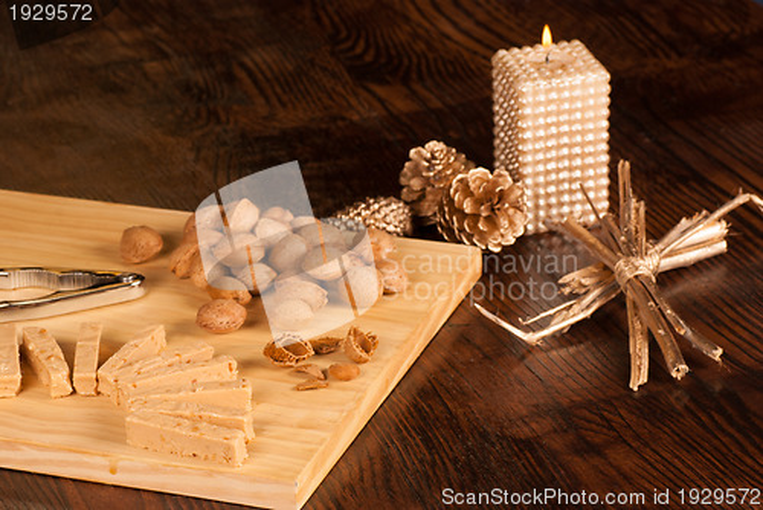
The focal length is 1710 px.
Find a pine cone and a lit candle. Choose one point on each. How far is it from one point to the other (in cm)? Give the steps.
Pine cone: at (482, 209), depth ≈ 110.6 cm
Lit candle: at (553, 127), depth ≈ 112.4 cm
Gap across the image ≈ 7.2 cm
Depth gap = 112.4 - 110.6 = 1.8 cm
Distance = sqrt(gap across the image^2 + depth gap^2) = sqrt(7.2^2 + 1.8^2) = 7.4 cm
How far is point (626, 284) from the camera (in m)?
1.057
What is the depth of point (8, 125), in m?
1.352
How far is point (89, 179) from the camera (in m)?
1.268
